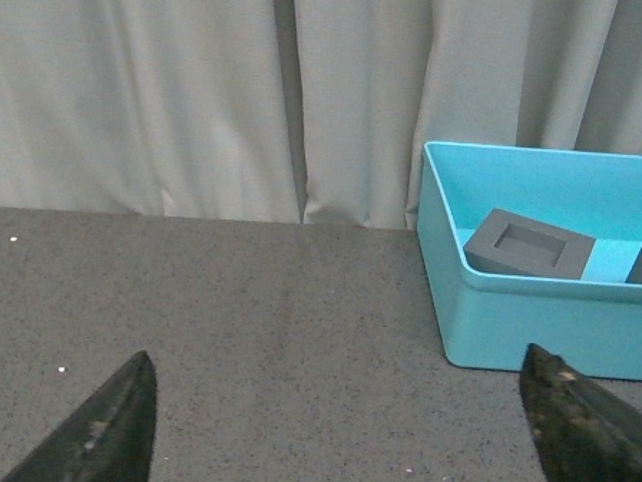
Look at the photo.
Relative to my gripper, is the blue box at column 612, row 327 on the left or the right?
right
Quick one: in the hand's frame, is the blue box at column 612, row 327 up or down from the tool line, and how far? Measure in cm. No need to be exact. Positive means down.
19
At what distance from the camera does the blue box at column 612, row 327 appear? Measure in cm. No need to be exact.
43
